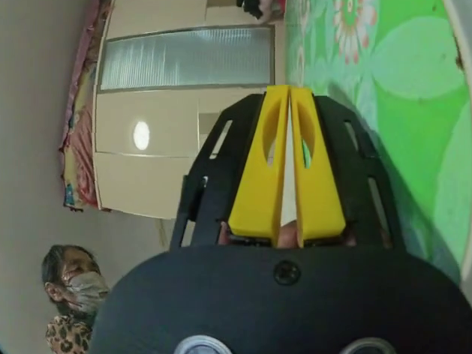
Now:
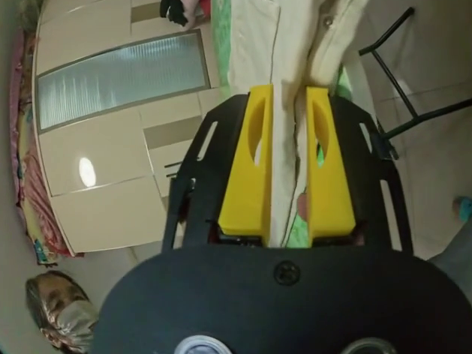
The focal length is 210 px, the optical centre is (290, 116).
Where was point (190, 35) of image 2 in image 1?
[263, 29]
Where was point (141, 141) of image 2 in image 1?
[195, 124]
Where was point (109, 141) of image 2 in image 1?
[164, 116]
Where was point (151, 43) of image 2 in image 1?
[224, 30]
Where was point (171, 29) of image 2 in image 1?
[245, 20]
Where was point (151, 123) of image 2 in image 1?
[207, 109]
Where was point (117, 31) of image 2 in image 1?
[191, 13]
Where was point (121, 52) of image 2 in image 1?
[192, 34]
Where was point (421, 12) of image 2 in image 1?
out of view
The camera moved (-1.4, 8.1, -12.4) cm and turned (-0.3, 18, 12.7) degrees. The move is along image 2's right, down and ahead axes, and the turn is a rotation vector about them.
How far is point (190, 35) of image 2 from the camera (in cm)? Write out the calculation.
Match in image 1: (263, 29)
Lens distortion: too large to triangulate
Depth ≈ 167.9 cm
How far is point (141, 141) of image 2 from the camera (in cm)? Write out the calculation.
Match in image 1: (195, 124)
Lens distortion: too large to triangulate
Depth ≈ 145.1 cm
